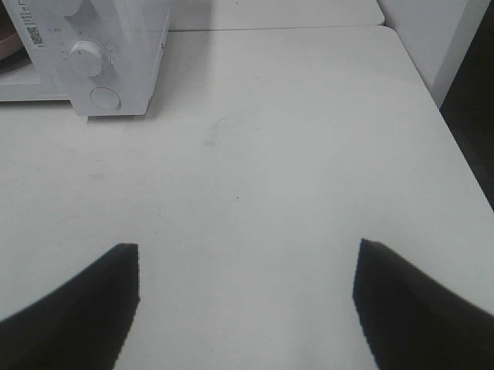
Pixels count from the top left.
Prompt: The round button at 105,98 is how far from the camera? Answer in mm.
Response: 498 mm or so.

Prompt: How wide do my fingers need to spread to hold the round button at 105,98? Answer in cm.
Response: 3.6 cm

